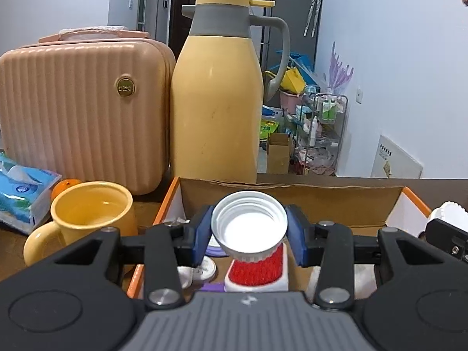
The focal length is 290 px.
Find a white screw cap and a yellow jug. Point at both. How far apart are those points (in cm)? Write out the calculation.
White screw cap: at (250, 226), depth ≈ 14.0 cm
Yellow jug: at (218, 97), depth ≈ 38.1 cm
Gap across the image ≈ 10.7 cm
Depth gap = 38.1 − 14.0 = 24.1 cm
Total distance = √(gap across the image² + depth gap²) = √(10.7² + 24.1²) = 26.4 cm
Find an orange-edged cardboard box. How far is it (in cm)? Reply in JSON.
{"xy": [413, 204], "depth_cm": 35.2}
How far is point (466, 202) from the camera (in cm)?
48.1
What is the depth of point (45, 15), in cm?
212.2
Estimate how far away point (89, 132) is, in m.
0.37
